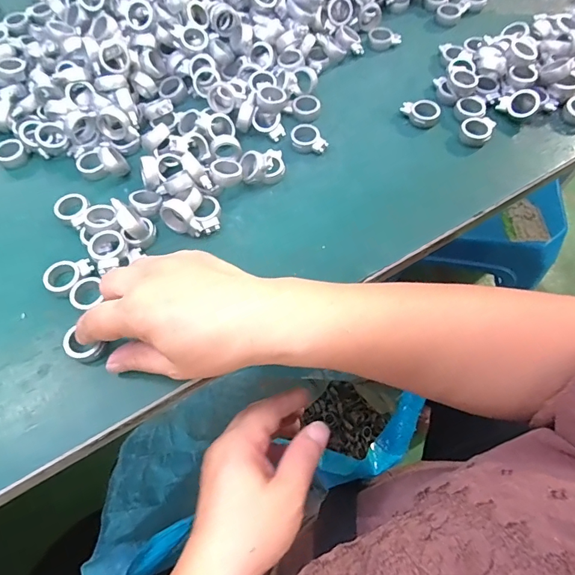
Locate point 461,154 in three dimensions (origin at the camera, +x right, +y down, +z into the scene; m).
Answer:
(0.152, -0.115, 0.361)

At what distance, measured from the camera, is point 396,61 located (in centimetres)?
42.1

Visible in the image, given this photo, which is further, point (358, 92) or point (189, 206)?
point (358, 92)

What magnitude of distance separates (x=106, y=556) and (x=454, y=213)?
1.373 ft

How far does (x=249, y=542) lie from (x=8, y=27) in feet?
1.81

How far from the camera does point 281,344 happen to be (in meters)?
0.23

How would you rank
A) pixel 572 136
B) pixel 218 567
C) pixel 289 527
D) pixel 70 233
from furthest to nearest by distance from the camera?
1. pixel 572 136
2. pixel 70 233
3. pixel 289 527
4. pixel 218 567

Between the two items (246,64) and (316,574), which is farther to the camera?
(246,64)

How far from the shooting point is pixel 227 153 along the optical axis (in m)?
0.35

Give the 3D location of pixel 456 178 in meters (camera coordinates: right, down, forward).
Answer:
(0.143, -0.092, 0.351)

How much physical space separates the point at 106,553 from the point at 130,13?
48.4cm

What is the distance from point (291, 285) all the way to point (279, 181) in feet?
0.45

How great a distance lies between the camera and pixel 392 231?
32.5 cm

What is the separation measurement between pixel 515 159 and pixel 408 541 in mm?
313

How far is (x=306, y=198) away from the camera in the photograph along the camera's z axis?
0.34m

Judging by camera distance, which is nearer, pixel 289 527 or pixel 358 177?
pixel 289 527

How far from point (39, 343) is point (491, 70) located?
1.436ft

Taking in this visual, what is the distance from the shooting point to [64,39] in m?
0.38

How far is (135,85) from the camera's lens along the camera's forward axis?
0.39 metres

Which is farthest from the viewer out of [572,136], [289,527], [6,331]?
[572,136]

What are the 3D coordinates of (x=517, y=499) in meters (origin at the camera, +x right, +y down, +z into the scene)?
(0.108, 0.099, 0.194)

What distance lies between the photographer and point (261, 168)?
0.33 meters

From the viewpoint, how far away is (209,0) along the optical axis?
41.0 cm
